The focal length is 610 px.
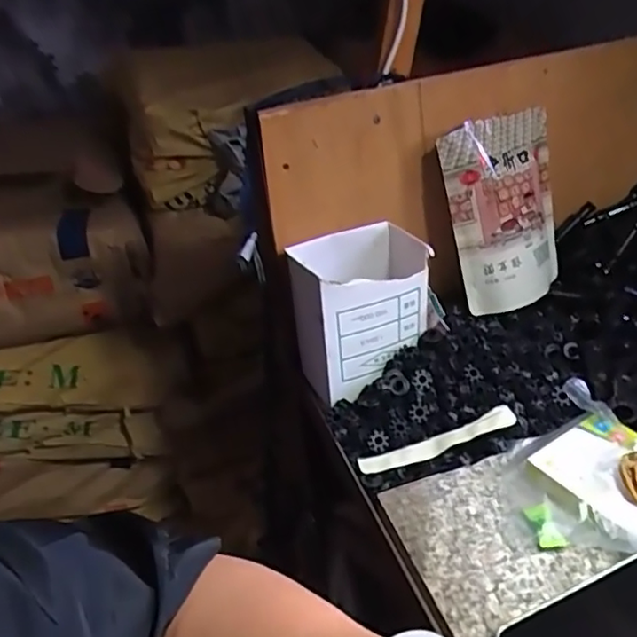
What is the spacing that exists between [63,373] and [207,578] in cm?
88.6

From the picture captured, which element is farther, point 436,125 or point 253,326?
point 253,326

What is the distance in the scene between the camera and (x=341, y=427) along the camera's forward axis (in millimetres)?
584

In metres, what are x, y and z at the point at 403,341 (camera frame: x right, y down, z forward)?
(0.086, 0.023, 0.615)

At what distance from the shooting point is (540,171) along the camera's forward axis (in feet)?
2.160

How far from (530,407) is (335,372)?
18.5 centimetres

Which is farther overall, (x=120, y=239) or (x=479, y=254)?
(x=120, y=239)

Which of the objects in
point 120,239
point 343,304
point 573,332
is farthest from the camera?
point 120,239

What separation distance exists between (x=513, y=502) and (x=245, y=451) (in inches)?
31.32

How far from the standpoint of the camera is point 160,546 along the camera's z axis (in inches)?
11.75

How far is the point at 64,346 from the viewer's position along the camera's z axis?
3.459 ft

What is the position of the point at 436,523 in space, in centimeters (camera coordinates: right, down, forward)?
(9.1, 15.9, 47.2)

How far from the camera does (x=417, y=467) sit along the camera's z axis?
528 mm

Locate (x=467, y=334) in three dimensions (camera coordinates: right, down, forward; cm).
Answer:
(15.4, 1.6, 62.8)

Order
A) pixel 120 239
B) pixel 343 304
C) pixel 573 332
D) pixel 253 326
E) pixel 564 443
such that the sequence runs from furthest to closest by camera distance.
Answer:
pixel 253 326 > pixel 120 239 > pixel 573 332 > pixel 343 304 > pixel 564 443

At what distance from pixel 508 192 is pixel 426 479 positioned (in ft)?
0.977

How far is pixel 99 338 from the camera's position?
41.64 inches

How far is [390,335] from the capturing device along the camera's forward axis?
60.6cm

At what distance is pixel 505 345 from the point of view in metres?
0.593

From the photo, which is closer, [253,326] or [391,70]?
[391,70]

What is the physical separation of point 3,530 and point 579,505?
0.382 metres

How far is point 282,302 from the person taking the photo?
1.087m

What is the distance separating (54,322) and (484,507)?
792 mm
